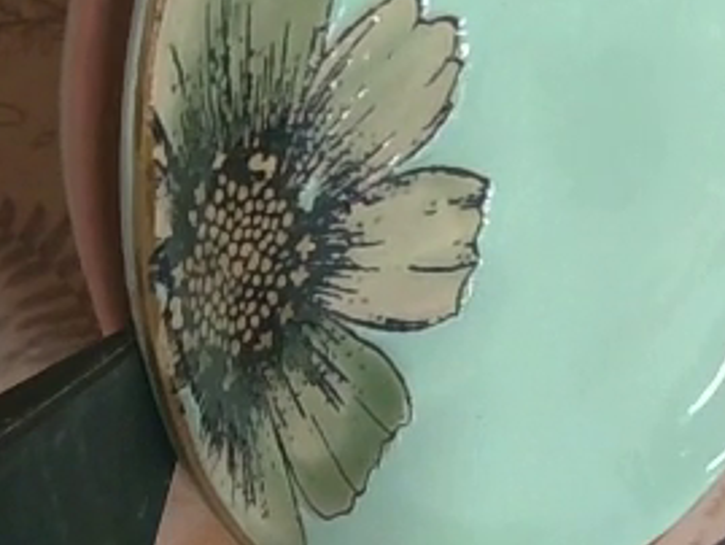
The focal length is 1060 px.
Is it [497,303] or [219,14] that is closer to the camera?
[219,14]

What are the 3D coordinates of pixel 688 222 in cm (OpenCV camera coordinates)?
(7.1, -1.1, 22.3)

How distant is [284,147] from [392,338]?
4.5 centimetres

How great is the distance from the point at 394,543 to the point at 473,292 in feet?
0.147

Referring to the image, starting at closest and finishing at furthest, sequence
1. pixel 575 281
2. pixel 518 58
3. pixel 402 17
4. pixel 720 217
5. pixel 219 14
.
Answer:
1. pixel 219 14
2. pixel 402 17
3. pixel 518 58
4. pixel 575 281
5. pixel 720 217

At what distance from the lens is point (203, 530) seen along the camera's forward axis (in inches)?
10.19

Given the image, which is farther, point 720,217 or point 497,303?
point 720,217

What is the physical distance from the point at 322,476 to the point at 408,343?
1.08 inches

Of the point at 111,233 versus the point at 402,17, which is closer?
the point at 111,233

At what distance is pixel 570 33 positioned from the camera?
184 millimetres

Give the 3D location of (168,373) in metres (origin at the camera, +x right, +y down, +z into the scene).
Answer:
(-0.024, 0.012, 0.135)

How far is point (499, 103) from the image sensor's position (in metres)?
0.178

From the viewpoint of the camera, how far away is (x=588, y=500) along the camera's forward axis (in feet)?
0.708

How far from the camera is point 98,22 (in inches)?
5.00

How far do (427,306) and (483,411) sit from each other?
2.8 cm

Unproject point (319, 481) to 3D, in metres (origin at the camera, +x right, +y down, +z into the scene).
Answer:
(-0.006, 0.032, 0.166)

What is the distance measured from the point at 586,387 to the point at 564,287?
2.4 centimetres

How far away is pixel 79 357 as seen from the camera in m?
0.129

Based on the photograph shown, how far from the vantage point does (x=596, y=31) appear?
0.188 metres

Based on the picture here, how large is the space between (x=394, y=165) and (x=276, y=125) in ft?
0.092

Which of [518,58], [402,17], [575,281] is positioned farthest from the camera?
[575,281]

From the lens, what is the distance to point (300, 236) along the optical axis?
154mm

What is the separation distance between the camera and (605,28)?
18.9cm
